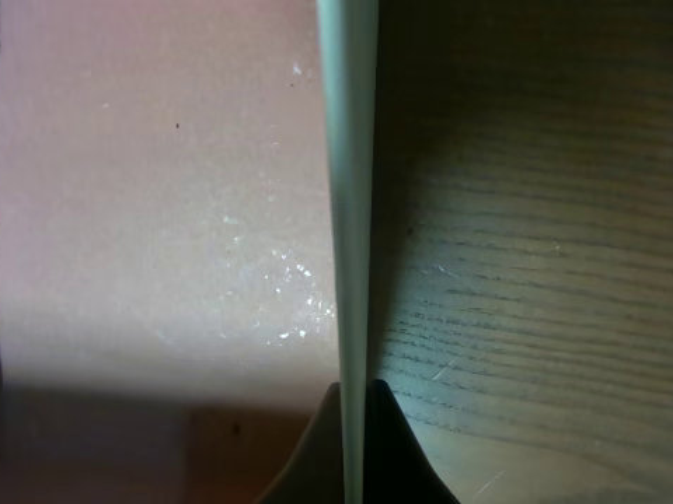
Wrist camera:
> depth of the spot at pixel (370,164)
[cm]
12.6 cm
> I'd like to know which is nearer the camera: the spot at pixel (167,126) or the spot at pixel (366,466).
the spot at pixel (366,466)
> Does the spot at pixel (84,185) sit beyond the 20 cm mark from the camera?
no
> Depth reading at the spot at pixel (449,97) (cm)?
11.5 cm
